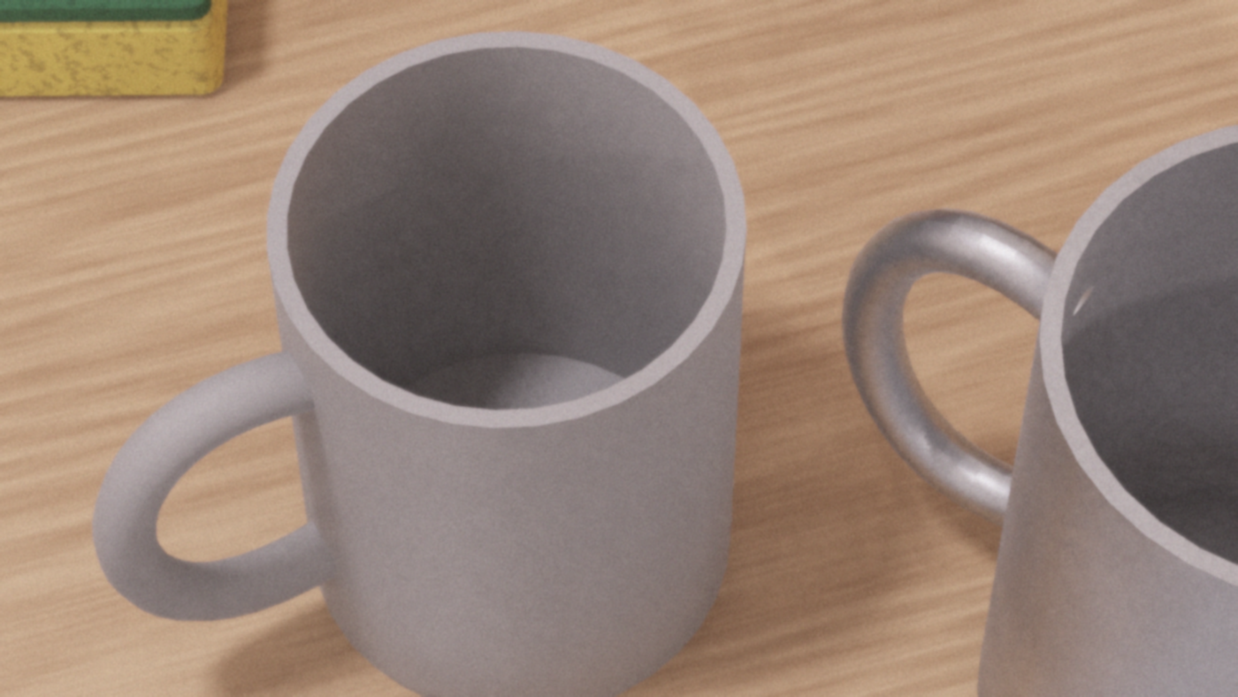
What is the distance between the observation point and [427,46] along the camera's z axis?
57.1cm

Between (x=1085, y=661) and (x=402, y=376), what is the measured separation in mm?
149

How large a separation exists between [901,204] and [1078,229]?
0.137 meters

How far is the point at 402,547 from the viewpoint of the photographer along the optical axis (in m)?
0.572

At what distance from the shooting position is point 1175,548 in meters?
0.504

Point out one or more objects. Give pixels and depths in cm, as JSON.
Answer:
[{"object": "mug", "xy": [1136, 405], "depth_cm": 59.9}]

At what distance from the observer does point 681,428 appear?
1.823 feet

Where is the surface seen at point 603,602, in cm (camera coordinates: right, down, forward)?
(-0.2, 4.1, 58.5)

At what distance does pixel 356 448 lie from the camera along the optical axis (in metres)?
0.554

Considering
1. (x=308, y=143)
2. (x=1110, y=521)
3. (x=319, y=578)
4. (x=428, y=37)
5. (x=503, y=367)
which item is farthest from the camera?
(x=428, y=37)

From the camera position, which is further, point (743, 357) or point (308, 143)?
point (743, 357)

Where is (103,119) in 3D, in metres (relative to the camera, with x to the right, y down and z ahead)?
(-0.096, -0.043, 0.679)

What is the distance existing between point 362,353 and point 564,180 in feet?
0.163

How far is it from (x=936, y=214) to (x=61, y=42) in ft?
0.620

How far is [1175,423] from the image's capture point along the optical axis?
23.98 inches

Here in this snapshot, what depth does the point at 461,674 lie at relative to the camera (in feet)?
1.975

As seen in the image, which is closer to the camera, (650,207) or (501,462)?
(501,462)

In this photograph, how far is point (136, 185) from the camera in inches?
26.41
